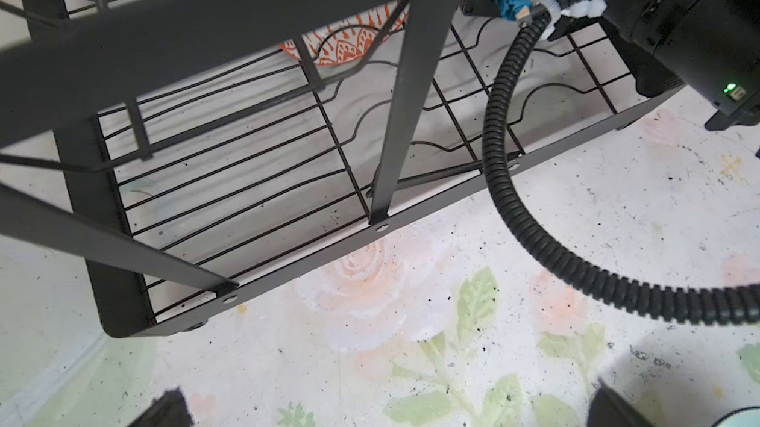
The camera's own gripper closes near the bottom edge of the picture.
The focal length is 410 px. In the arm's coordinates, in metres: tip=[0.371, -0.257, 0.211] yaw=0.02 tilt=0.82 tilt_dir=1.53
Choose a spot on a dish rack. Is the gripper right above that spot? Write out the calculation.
Dish rack: at (243, 169)
Spot straight below the gripper: (367, 369)
Error right in the image ≈ -0.095 m
Error up in the image ≈ 0.130 m
Image right, in the arm's axes = (cos(yaw), sin(yaw)) = (cos(0.02), sin(0.02)) = (1.000, 0.020)
Image up, in the arm's axes = (-sin(yaw), cos(yaw)) = (-0.020, 1.000)
Move = error right * image right + error up * image up = -0.095 * (1.000, 0.020) + 0.130 * (-0.020, 1.000) = (-0.098, 0.128) m
Target = tip + move = (0.371, -0.257) + (-0.098, 0.128) = (0.273, -0.129) m
Distance to move = sqrt((-0.098)^2 + 0.128^2) = 0.161 m
Lined up (within 0.02 m)? 0.161 >= 0.02, so no
